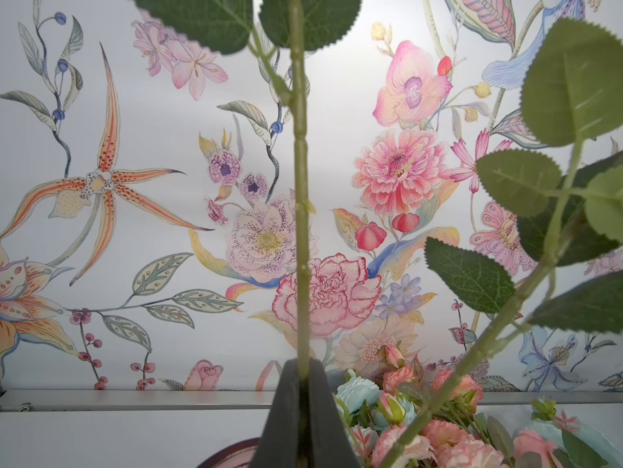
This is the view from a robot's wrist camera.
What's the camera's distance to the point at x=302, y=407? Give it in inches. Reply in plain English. The picture puts the point at x=302, y=407 at a depth of 2.9 inches.
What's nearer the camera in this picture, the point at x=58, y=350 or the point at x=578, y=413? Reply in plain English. Checking the point at x=58, y=350 against the point at x=578, y=413, the one with less depth is the point at x=58, y=350.
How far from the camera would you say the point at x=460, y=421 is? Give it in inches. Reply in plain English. In camera coordinates, the point at x=460, y=421 has a depth of 14.2 inches.
